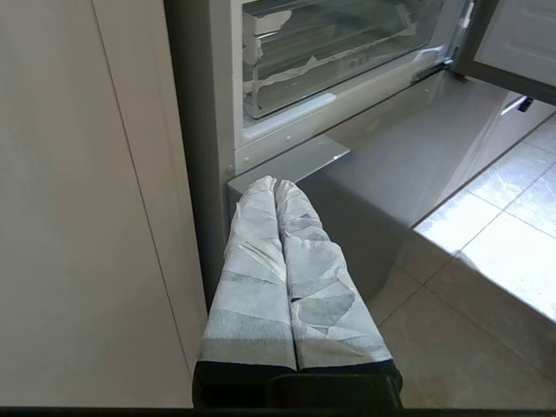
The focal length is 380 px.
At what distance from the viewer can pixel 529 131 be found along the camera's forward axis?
2.113m

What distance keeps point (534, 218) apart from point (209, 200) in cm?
163.0

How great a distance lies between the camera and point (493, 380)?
3.773 feet

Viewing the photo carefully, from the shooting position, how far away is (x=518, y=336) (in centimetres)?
126.2

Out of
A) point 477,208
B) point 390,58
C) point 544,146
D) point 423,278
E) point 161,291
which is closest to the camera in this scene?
point 161,291

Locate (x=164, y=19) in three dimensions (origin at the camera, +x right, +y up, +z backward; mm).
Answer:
(-108, 180, -352)

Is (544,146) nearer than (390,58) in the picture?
No

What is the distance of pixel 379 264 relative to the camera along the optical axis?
3.665 ft

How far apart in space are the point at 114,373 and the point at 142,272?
239 millimetres

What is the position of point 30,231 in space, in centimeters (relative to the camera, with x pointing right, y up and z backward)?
(-25.9, -2.4, -37.1)

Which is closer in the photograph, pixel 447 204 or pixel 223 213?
pixel 223 213

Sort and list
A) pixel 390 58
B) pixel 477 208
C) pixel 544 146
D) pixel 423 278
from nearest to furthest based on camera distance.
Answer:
1. pixel 390 58
2. pixel 423 278
3. pixel 477 208
4. pixel 544 146

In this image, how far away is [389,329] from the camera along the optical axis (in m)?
1.246

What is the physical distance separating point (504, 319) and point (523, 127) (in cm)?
104.6

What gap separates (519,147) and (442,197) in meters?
0.842

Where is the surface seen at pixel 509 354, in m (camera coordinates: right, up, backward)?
(0.696, -0.442, -1.216)

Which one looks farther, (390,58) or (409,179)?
(409,179)

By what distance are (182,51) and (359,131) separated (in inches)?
12.86

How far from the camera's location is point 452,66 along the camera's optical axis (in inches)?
30.68

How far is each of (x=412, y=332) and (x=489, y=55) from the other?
0.854 meters

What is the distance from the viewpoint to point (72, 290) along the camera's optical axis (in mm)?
459

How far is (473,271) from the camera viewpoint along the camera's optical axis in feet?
4.748

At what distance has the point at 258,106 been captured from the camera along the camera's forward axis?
51.2 centimetres
